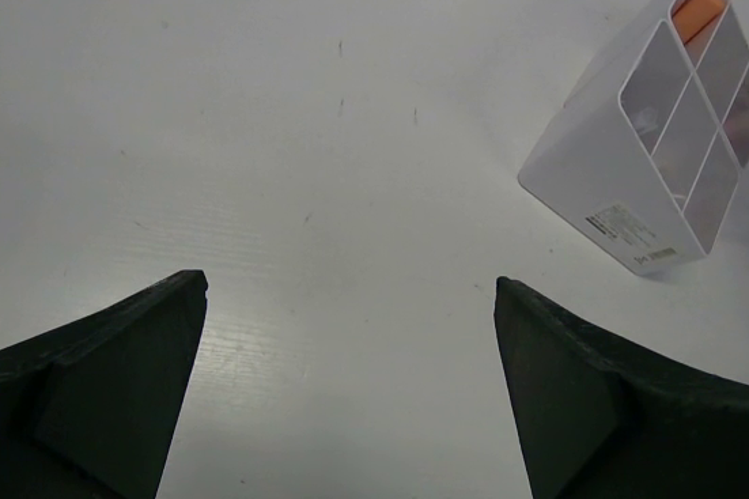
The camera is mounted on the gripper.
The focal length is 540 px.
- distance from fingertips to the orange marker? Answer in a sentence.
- Measured at the fingertips, my distance to the orange marker is 17.3 inches.
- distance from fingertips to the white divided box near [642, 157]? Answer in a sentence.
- Measured at the fingertips, my distance to the white divided box is 11.3 inches.
